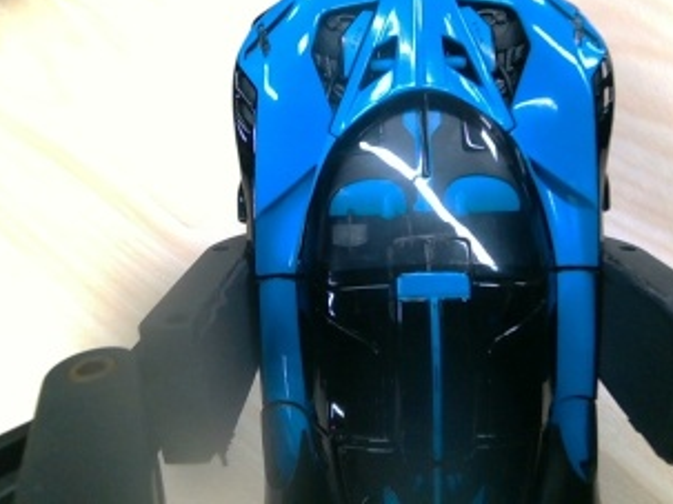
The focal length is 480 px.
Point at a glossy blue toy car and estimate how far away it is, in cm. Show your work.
Location: (425, 81)
Endpoints: (249, 237), (600, 237)
Size in the image = 600 − 249 = 351 px
True size ≈ 5.5 cm
Distance = focal length × true size ÷ size in the image = 480 × 5.5 ÷ 351 = 7.5 cm
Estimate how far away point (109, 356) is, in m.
0.062
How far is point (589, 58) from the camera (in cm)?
7.4
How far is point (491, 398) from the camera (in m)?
0.070
